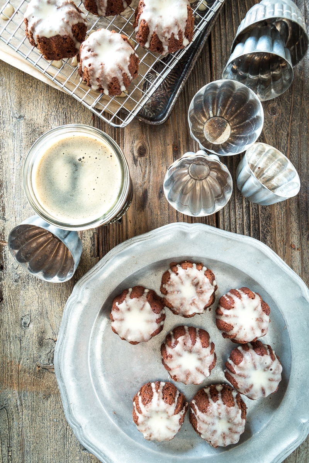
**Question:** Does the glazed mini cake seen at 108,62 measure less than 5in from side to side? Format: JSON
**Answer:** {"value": true}

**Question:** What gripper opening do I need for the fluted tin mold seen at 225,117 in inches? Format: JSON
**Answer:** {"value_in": 2.6}

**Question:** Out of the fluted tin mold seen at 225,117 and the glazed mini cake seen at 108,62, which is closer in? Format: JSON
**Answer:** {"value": "glazed mini cake"}

